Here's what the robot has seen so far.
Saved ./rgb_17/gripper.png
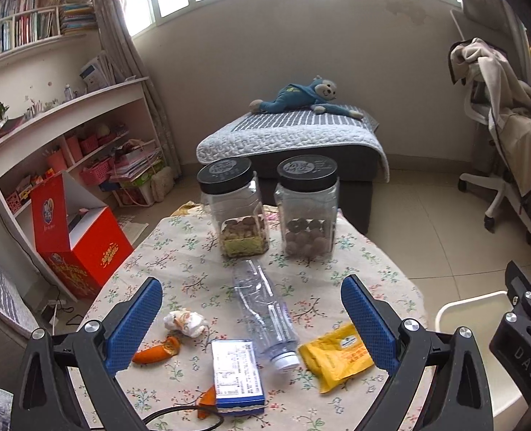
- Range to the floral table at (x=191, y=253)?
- 44.4 cm
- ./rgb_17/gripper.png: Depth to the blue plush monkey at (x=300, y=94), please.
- 78.9 cm
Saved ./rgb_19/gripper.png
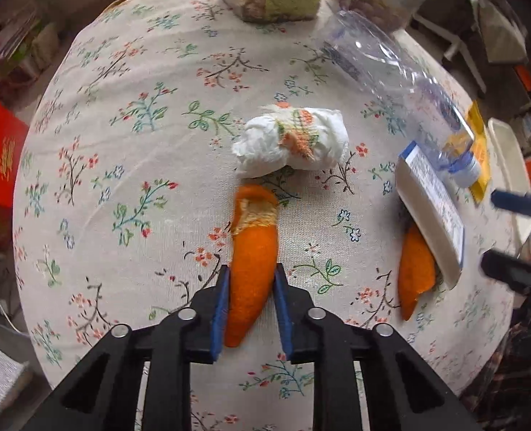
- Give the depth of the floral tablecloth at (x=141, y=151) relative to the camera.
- 13.1 cm
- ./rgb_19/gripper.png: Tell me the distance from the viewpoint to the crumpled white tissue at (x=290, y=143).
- 11.0 cm
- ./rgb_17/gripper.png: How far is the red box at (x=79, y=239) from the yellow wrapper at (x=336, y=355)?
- 76.9 cm
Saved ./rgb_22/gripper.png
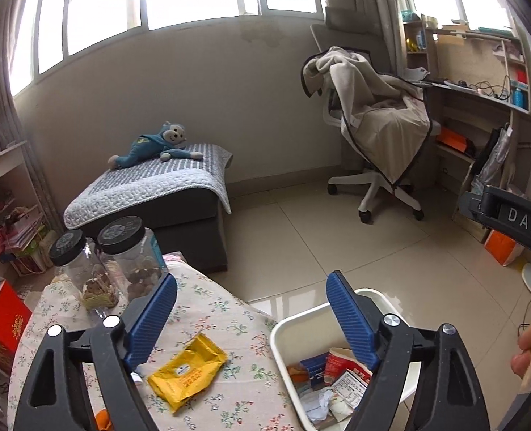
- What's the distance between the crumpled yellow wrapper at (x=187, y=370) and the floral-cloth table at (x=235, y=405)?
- 8.9 cm
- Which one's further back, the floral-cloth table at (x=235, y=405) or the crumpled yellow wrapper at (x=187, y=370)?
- The crumpled yellow wrapper
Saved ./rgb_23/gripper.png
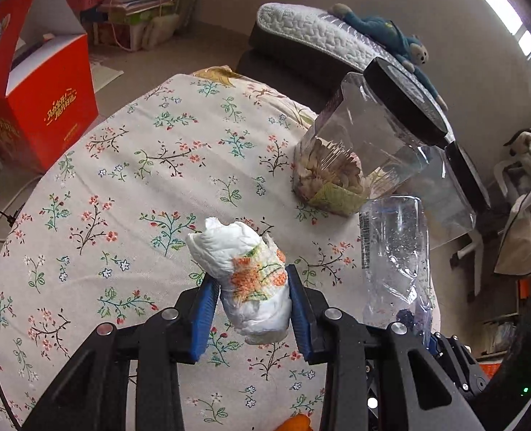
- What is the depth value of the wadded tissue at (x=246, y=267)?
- 9.6 cm
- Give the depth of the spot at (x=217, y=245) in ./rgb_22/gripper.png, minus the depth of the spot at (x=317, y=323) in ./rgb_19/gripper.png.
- 65.6 cm
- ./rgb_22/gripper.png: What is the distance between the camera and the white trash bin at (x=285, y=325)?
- 33.7 cm
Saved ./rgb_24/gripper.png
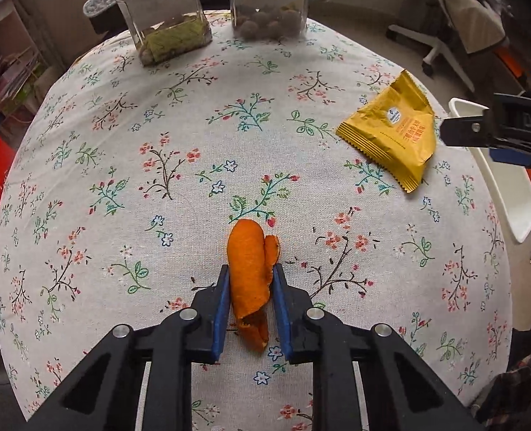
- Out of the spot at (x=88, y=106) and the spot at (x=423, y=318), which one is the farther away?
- The spot at (x=88, y=106)
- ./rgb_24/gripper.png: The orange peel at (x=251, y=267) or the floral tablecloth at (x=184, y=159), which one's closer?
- The orange peel
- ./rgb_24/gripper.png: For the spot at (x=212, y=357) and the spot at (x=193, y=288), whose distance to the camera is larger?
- The spot at (x=193, y=288)
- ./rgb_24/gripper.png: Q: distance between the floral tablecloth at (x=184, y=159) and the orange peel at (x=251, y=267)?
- 9.4 cm
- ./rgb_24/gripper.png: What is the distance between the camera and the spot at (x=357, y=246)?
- 13.2 cm
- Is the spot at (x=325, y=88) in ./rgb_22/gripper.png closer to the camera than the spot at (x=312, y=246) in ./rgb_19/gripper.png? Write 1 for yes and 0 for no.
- 0
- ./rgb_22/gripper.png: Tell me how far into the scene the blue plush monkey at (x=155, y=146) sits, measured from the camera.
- 81.8 cm
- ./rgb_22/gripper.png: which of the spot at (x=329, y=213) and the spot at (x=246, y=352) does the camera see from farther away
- The spot at (x=329, y=213)
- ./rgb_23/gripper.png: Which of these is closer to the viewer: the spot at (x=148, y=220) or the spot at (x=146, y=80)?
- The spot at (x=148, y=220)
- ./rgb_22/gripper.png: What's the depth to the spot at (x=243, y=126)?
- 114.9 cm
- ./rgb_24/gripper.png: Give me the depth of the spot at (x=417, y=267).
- 12.8 cm
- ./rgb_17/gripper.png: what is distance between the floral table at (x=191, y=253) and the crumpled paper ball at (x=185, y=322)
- 18.1 cm
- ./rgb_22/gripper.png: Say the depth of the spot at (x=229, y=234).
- 101.1 cm
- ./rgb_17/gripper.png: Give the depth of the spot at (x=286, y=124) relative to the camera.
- 66.4 cm
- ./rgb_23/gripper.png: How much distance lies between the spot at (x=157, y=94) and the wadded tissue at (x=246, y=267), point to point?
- 28.1 cm
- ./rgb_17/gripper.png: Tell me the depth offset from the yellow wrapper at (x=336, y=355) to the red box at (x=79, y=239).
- 30.5 cm
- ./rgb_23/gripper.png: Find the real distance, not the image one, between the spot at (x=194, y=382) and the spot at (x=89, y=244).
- 15.1 cm
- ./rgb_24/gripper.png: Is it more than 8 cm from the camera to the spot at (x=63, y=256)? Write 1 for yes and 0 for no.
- 1
